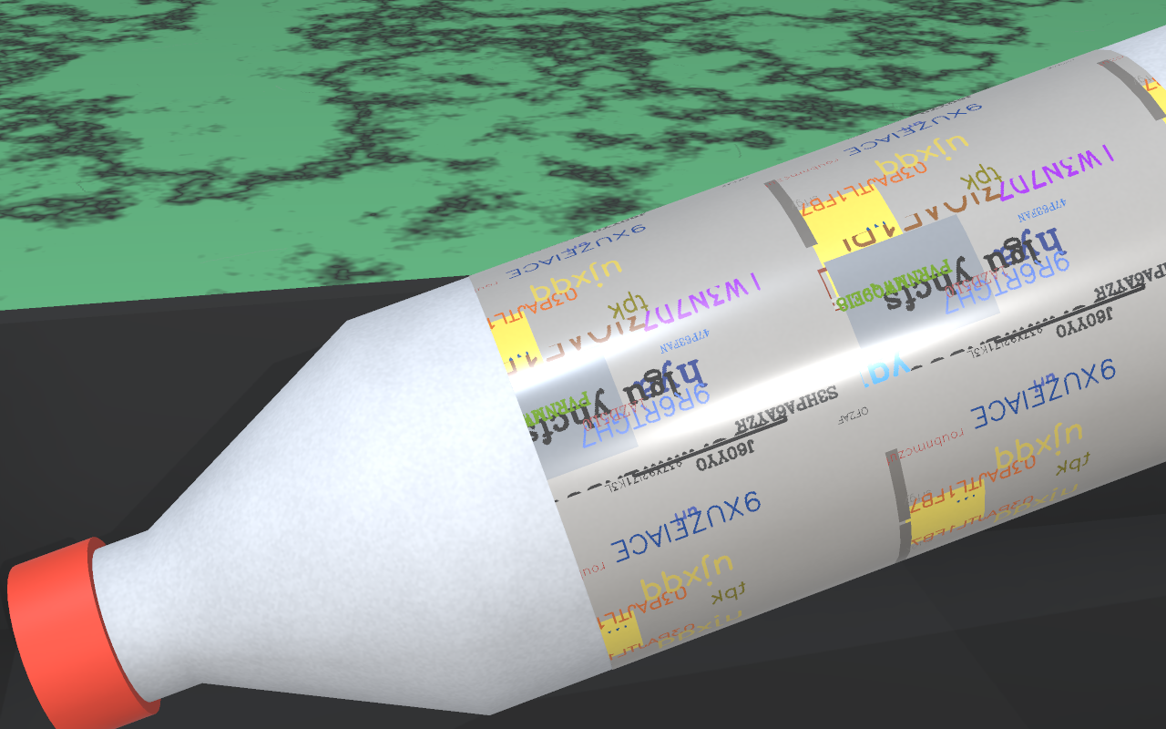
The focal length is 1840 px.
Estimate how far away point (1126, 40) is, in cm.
30.1
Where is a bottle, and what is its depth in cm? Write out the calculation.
Location: (662, 422)
Endpoints: (557, 244), (700, 635)
Span in pixels = sqrt((700 - 557)^2 + (635 - 244)^2) = 416 px
Real span: about 6.5 cm
Depth = focal length * real span / span in pixels = 1840 * 6.5 / 416 = 28.8 cm
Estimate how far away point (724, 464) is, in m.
0.27
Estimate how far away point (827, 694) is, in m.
0.38
